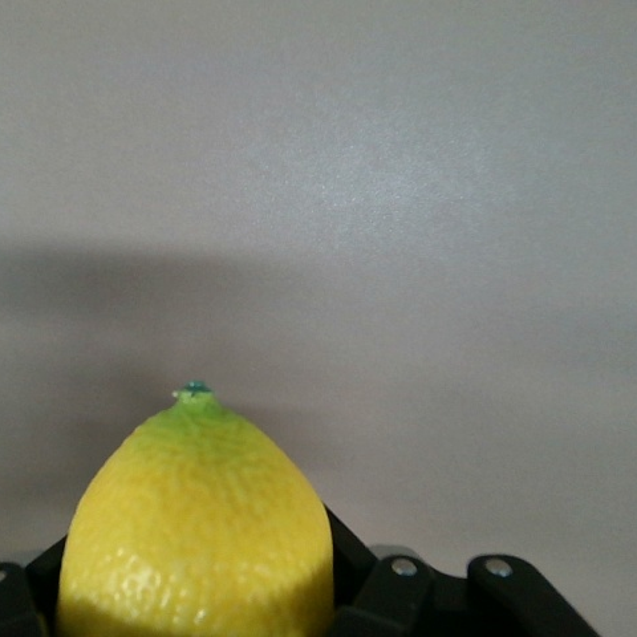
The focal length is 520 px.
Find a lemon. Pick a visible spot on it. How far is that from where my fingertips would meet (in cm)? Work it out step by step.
Where the fingertips would meet: at (217, 507), depth ≈ 16.4 cm
Lemon: at (199, 534), depth ≈ 9.2 cm
Ahead = object depth - fingertip depth = 9.2 - 16.4 = -7.2 cm
Right of the fingertips ≈ 0.2 cm
Down from the fingertips ≈ -2.1 cm
Distance = sqrt(ahead^2 + right^2 + down^2) = sqrt((-7.2)^2 + 0.2^2 + (-2.1)^2) = 7.5 cm
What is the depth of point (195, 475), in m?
0.101
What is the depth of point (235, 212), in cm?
23.7
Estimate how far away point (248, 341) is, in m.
0.247
